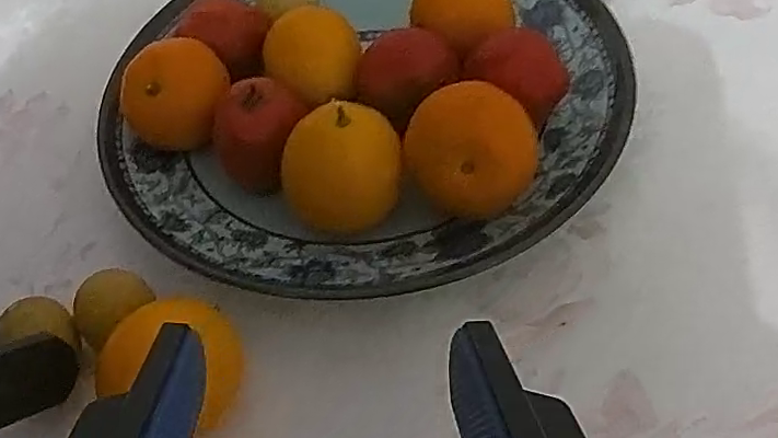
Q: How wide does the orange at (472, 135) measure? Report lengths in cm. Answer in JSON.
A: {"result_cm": 3.3}
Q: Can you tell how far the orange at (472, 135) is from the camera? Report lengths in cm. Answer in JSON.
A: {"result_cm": 16.5}
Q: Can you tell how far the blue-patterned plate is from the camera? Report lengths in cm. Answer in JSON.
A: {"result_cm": 18.9}
